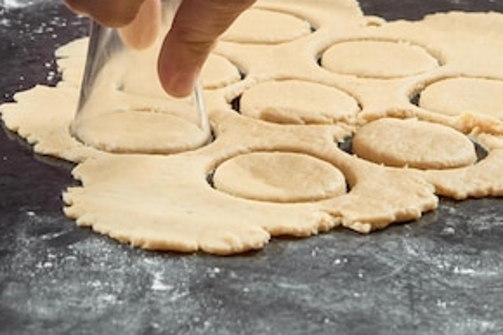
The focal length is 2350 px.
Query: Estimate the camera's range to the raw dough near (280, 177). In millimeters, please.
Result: 1154 millimeters
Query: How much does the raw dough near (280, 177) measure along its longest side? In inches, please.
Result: 2.6 inches
